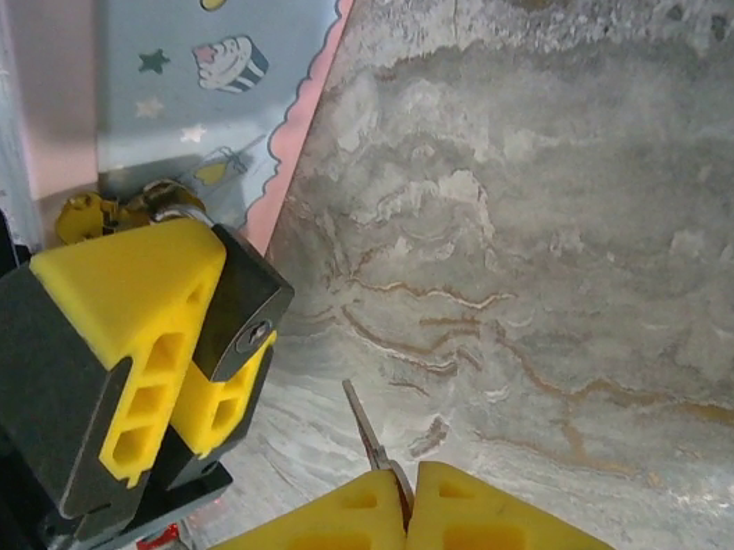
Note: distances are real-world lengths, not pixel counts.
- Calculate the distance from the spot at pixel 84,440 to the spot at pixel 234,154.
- 0.086 meters
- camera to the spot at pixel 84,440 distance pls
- 0.120 meters
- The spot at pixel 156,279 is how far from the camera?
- 0.130 meters
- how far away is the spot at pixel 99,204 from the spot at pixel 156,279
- 0.033 meters
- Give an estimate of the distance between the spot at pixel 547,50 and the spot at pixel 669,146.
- 0.028 meters
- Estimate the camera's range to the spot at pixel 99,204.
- 0.147 meters
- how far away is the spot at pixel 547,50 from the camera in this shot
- 0.095 meters
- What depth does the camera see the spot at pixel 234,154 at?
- 0.162 meters
